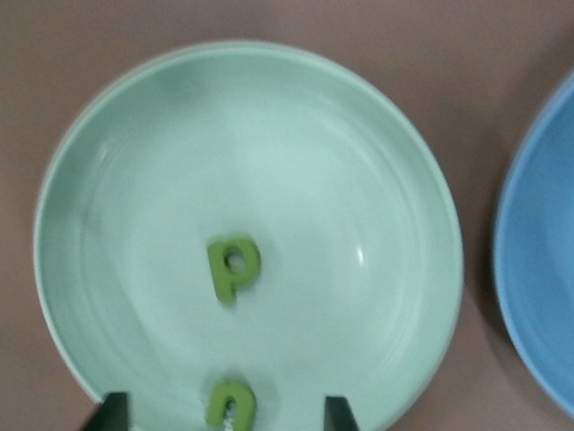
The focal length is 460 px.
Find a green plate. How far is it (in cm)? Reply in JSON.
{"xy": [258, 141], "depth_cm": 22.1}
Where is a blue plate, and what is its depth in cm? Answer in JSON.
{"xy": [563, 257], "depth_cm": 21.0}
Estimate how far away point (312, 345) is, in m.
0.237
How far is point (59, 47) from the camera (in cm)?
23.1
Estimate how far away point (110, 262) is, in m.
0.241
